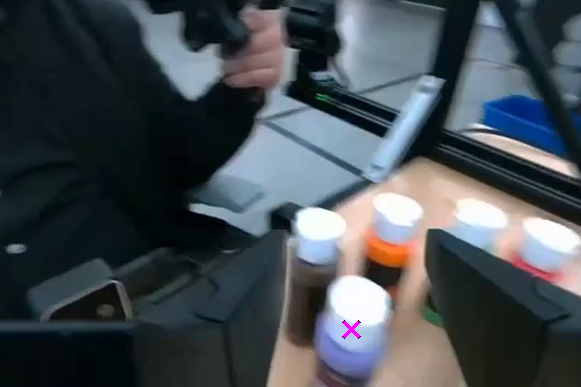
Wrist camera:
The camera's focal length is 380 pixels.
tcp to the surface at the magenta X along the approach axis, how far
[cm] 4.0
